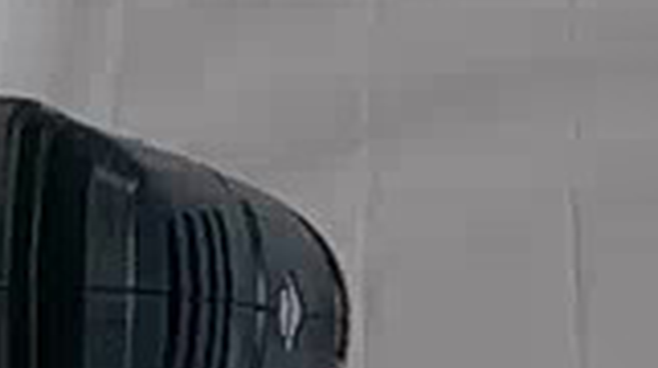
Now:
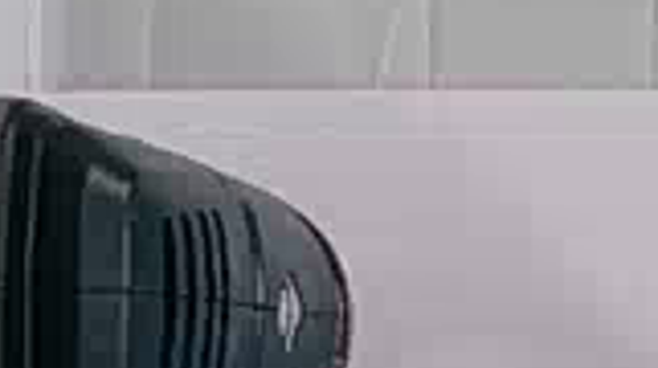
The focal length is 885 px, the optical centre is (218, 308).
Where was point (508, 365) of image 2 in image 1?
out of view
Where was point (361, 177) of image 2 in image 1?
out of view
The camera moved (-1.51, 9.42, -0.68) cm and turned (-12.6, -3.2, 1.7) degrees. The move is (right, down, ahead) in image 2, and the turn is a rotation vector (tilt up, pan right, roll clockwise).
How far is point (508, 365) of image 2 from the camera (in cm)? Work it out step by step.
In image 1: out of view, so can't triangulate
Estimated depth ≈ 32.7 cm
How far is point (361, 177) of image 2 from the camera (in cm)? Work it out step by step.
In image 1: out of view, so can't triangulate
Estimated depth ≈ 32.5 cm
